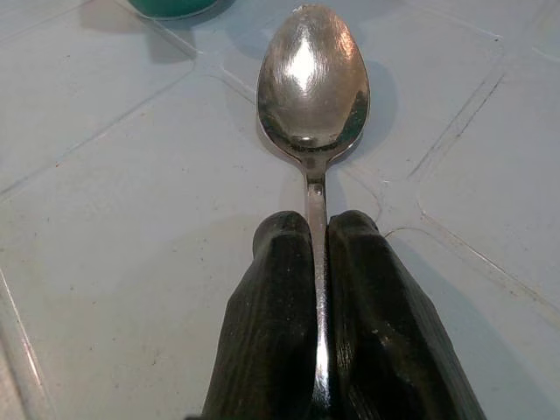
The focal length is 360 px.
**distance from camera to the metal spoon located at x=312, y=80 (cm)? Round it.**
12 centimetres

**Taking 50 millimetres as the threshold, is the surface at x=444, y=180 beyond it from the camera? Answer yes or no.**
yes

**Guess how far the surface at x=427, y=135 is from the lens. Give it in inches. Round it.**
5 inches

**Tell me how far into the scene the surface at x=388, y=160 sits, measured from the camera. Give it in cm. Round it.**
12 centimetres

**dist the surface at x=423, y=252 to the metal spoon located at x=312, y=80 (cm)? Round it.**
7 centimetres

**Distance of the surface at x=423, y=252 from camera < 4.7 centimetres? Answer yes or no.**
no

